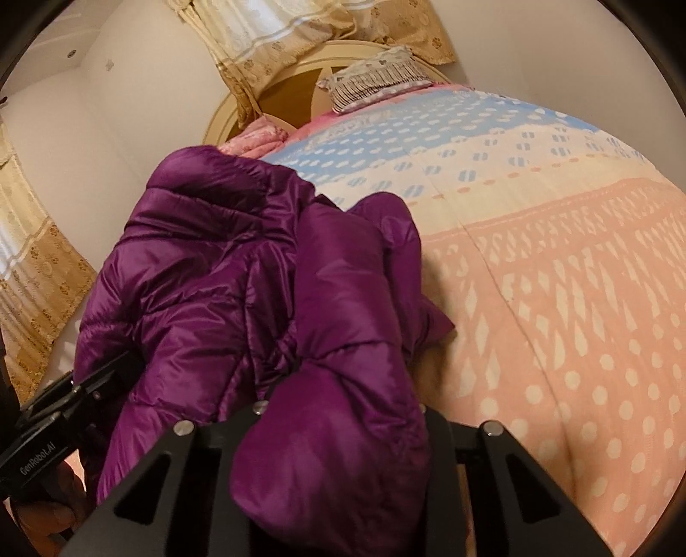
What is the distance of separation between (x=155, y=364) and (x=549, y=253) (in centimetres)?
25.4

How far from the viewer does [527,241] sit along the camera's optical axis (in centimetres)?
16.5

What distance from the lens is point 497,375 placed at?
0.11 m

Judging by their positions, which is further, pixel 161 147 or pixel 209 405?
pixel 161 147

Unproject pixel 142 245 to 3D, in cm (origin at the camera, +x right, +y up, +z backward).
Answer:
(-10.8, 2.7, -11.7)

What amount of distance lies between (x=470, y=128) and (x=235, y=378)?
1.826 ft

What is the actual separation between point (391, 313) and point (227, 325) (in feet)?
0.22

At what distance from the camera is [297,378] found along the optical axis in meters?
0.08

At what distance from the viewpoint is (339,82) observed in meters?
1.11

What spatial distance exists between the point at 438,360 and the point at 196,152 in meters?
0.19

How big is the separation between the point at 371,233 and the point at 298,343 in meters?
0.06

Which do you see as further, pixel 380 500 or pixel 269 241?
pixel 269 241

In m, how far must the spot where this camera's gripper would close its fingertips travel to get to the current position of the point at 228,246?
0.09

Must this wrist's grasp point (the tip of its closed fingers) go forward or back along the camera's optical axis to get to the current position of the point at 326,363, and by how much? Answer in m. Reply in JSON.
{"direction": "back", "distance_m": 0.048}

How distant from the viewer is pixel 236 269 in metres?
0.12

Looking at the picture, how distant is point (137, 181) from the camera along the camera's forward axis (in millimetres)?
1673

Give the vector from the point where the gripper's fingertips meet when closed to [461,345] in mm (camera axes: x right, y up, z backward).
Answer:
(71, 6, -7)

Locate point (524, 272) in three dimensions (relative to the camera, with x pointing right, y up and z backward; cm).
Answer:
(13.1, 1.4, -14.8)

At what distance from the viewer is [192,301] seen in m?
0.11

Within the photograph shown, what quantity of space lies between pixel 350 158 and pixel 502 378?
1.710ft

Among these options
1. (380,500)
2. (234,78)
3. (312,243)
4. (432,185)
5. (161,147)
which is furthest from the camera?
(161,147)

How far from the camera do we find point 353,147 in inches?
22.19

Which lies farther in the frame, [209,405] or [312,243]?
[312,243]

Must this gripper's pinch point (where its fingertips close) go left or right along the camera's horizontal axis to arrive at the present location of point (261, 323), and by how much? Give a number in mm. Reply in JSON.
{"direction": "left", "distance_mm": 34}

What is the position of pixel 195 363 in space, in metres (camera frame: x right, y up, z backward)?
(-0.057, -0.029, -0.094)

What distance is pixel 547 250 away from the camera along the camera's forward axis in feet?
0.49

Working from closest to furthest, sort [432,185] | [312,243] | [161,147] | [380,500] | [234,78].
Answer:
[380,500] → [312,243] → [432,185] → [234,78] → [161,147]
